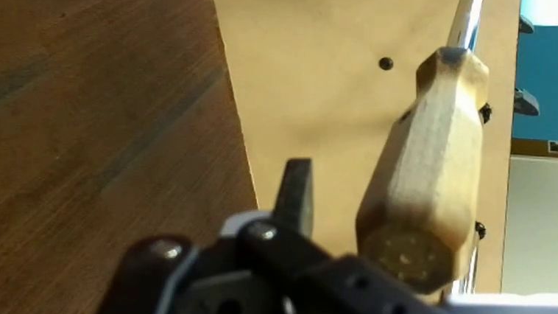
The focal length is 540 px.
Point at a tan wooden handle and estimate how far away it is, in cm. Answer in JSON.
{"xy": [414, 225], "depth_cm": 15.3}
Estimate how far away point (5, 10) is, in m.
0.999
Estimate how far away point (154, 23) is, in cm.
141.0
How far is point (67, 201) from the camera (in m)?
1.166
